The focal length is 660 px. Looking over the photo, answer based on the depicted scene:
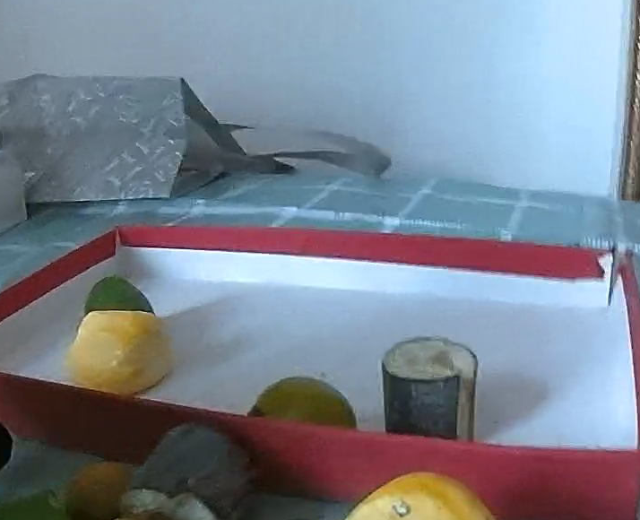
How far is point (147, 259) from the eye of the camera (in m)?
0.44

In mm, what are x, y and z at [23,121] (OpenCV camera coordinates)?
(-313, -154, 650)

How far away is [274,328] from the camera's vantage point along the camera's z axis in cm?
34.9

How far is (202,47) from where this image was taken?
91.6cm

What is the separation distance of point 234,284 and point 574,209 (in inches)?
13.20

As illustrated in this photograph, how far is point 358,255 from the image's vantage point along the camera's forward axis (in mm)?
395

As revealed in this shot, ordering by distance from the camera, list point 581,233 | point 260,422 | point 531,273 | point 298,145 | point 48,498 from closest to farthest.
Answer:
point 48,498
point 260,422
point 531,273
point 581,233
point 298,145

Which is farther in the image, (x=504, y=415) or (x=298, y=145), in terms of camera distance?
(x=298, y=145)

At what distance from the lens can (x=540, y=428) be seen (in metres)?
0.25

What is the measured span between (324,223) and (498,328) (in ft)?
0.75

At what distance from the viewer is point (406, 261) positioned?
15.14 inches

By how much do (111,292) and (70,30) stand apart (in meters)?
0.82

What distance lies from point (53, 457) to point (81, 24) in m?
0.90

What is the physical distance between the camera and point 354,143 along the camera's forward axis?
2.252 feet

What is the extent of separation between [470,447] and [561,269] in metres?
0.19

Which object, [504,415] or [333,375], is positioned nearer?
[504,415]

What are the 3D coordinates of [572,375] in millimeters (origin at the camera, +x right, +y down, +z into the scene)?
(114, 51, 285)

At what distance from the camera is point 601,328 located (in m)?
0.32

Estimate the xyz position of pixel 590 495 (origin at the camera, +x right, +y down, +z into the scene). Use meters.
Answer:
(0.082, 0.070, 0.182)

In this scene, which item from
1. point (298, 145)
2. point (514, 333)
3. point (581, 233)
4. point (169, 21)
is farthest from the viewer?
point (169, 21)

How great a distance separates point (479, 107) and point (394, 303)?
0.52 m

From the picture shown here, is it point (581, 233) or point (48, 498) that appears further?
point (581, 233)

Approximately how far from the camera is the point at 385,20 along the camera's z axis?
82.0 centimetres
